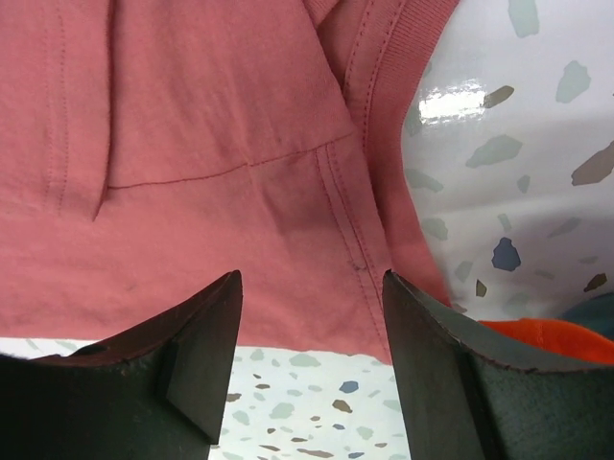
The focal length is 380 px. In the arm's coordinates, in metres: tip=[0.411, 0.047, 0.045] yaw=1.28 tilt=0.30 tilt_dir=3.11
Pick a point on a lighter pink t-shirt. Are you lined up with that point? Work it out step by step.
Lighter pink t-shirt: at (190, 141)
Where the gripper would land: (316, 243)
Gap right in the picture ~ -0.049 m
Gap up in the picture ~ 0.047 m
Picture right, in the arm's axes = (cos(yaw), sin(yaw)) = (cos(1.28), sin(1.28)) = (0.287, 0.958)
Picture up, in the arm's axes = (-sin(yaw), cos(yaw)) = (-0.958, 0.287)
Move = gap right * picture right + gap up * picture up = -0.049 * (0.287, 0.958) + 0.047 * (-0.958, 0.287) = (-0.059, -0.033) m
New position = tip + move = (0.411, 0.047) + (-0.059, -0.033) = (0.352, 0.014) m
Length of the move = sqrt((-0.059)**2 + (-0.033)**2) = 0.068 m
Lined up (within 0.02 m)? 0.068 >= 0.02, so no
